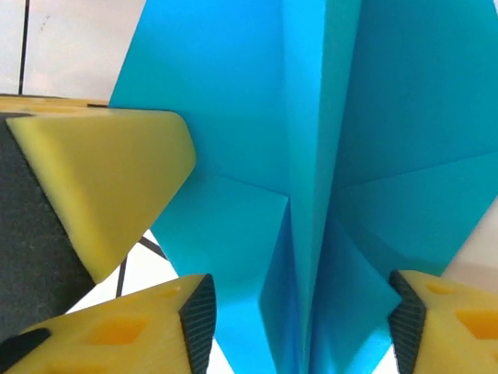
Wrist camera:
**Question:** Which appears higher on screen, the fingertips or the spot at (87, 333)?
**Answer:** the fingertips

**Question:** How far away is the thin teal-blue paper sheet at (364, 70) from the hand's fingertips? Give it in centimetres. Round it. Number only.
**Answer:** 6

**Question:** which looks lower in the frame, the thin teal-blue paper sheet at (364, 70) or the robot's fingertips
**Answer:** the robot's fingertips

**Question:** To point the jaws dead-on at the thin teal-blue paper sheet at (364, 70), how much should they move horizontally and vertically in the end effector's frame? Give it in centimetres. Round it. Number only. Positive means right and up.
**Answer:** 1, 5

